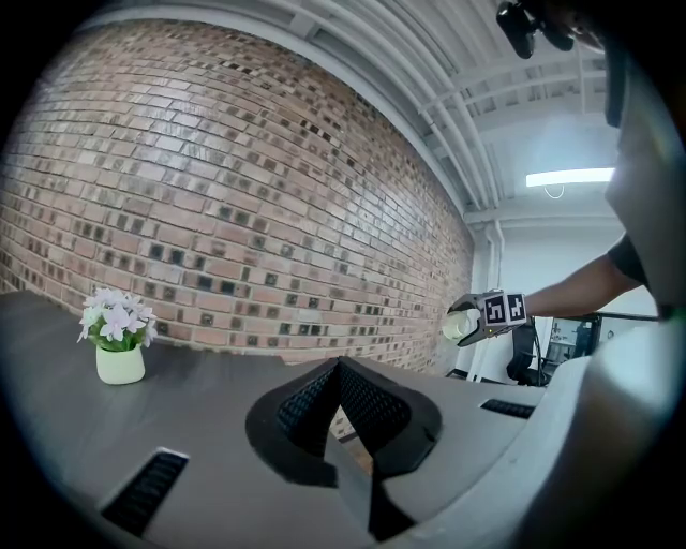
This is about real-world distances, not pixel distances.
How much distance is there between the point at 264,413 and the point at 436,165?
2.086 m

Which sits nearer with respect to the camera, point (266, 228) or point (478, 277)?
point (266, 228)

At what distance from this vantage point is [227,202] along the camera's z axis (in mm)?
458

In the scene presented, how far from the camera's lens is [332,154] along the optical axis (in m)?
0.686

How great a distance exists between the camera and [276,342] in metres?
0.583

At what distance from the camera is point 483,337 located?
29.2 cm

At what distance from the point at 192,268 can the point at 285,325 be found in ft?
1.285

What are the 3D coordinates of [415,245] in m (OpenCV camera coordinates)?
(0.539, -0.208, 1.132)

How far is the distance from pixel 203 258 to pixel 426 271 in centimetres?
141.5

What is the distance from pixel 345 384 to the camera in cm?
8.7

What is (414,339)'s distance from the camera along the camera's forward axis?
4.001 feet

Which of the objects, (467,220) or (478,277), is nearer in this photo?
(467,220)

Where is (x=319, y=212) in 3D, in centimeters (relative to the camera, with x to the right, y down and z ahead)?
(-9.8, -25.9, 66.9)

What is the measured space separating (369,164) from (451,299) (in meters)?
1.769

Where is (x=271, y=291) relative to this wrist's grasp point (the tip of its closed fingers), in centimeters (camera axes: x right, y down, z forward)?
(-27.1, 1.4, 46.0)

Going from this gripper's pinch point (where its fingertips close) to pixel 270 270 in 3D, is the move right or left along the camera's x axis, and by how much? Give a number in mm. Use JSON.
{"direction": "left", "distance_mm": 272}

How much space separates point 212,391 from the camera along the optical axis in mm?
276

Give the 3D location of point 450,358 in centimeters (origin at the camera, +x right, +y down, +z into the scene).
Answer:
(164.4, 130.9, 202.5)

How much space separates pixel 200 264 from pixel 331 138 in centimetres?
80.2

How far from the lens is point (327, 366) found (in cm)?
9.1

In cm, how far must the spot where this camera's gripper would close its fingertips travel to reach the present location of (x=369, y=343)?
87.4

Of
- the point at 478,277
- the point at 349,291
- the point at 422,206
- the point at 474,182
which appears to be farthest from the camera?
the point at 478,277

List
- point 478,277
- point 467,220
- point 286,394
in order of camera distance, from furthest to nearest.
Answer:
point 478,277, point 467,220, point 286,394

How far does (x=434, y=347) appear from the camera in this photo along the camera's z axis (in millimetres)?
1529

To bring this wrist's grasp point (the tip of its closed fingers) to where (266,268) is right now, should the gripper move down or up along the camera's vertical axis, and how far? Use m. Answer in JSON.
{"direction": "up", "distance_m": 0.069}

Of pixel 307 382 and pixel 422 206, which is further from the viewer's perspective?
pixel 422 206

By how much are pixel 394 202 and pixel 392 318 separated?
0.764 m
